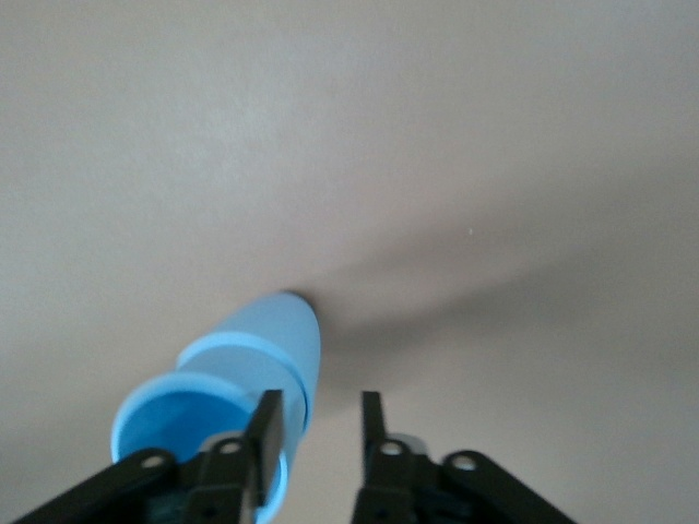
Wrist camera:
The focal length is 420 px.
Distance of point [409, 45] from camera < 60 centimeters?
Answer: Yes.
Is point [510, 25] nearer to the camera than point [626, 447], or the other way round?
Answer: point [510, 25]
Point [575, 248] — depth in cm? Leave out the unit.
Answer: 30.8
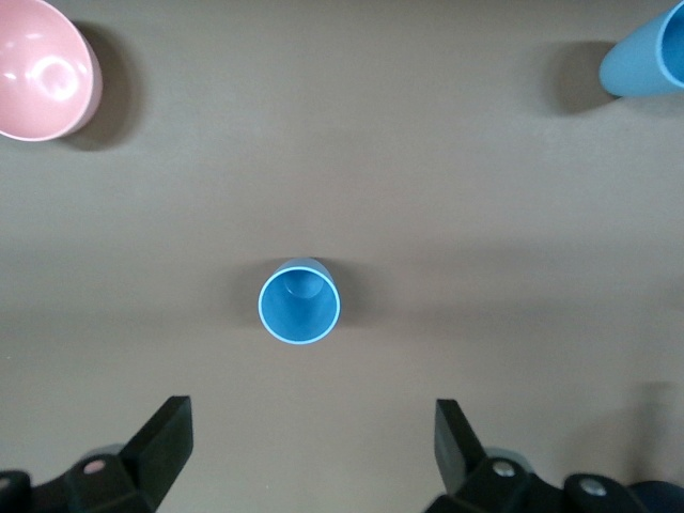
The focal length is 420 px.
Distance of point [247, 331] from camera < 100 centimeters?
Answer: Yes.
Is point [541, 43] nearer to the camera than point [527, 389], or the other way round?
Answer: point [541, 43]
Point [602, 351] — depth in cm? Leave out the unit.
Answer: 52.8
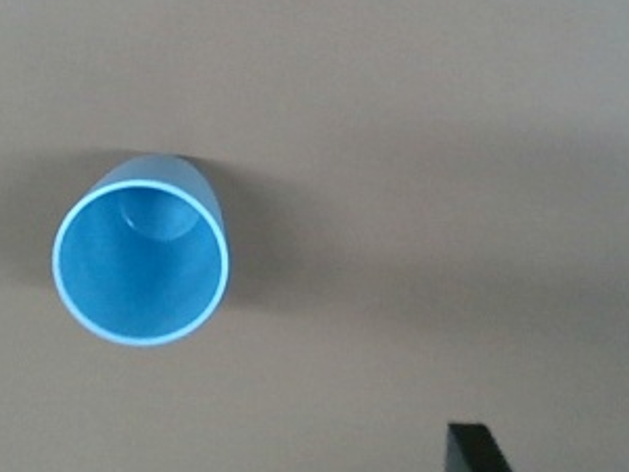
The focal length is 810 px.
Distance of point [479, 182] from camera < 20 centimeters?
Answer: No.
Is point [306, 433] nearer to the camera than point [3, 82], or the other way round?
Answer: point [3, 82]
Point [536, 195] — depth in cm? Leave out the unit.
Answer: 47.3
